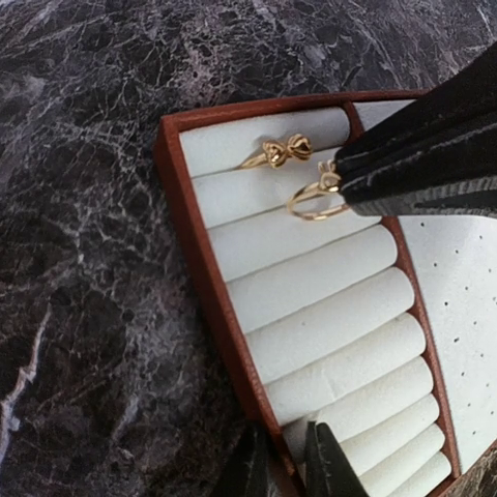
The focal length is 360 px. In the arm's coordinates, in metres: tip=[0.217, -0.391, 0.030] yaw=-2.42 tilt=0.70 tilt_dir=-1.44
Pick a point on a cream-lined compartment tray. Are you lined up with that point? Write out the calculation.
Cream-lined compartment tray: pixel (353, 323)
Going straight down, the gripper lands at: (287, 438)
Gap right in the image ≈ 0.018 m
Gap up in the image ≈ 0.034 m
Image right, in the arm's axes = (cos(yaw), sin(yaw)) = (cos(-2.42), sin(-2.42)) = (-0.751, -0.661)
Image up, in the arm's axes = (-sin(yaw), cos(yaw)) = (0.661, -0.751)
Move = gap right × image right + gap up × image up = 0.018 × (-0.751, -0.661) + 0.034 × (0.661, -0.751) = (0.009, -0.037) m
Goal = tip + move = (0.217, -0.391) + (0.009, -0.037) = (0.226, -0.428) m
Distance to move = √(0.009² + (-0.037)²) = 0.038 m
Lined up (within 0.02 m)? 0.038 ≥ 0.02, so no
